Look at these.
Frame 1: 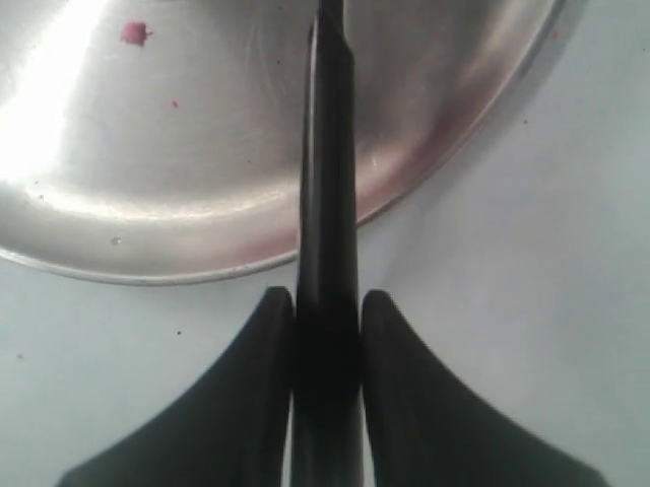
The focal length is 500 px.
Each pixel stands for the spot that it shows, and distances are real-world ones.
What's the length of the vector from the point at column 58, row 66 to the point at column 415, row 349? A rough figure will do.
15 centimetres

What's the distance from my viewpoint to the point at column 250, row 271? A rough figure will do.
17 centimetres

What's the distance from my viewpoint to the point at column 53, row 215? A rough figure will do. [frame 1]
17 centimetres

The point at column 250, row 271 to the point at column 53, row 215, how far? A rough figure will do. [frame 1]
7 centimetres

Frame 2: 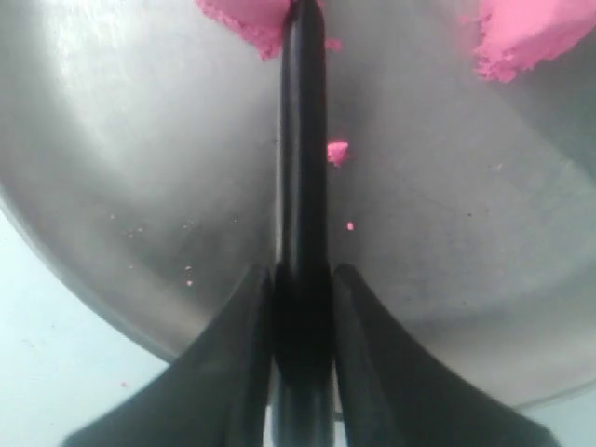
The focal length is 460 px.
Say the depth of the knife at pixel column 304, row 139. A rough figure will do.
12 centimetres

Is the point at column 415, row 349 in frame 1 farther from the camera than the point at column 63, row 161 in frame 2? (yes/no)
No

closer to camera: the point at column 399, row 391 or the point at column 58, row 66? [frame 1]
The point at column 399, row 391

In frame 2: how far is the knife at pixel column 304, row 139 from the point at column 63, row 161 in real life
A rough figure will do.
8 centimetres

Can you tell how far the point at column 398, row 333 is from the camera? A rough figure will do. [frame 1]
10 centimetres

